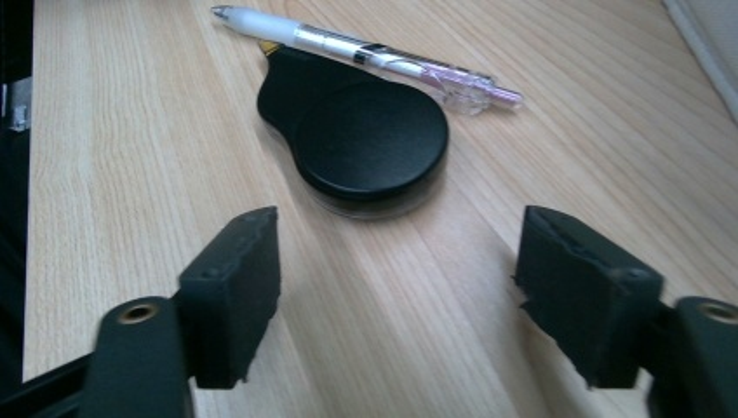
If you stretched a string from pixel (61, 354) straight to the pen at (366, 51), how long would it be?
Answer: 14.4 centimeters
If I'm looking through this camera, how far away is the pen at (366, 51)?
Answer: 15.3 centimeters
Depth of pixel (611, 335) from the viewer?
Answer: 6.1 centimeters
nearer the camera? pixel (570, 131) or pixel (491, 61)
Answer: pixel (570, 131)
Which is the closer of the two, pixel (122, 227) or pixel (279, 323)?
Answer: pixel (279, 323)
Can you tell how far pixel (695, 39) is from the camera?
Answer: 14.4 centimeters
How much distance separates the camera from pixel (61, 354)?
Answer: 10.6 centimeters
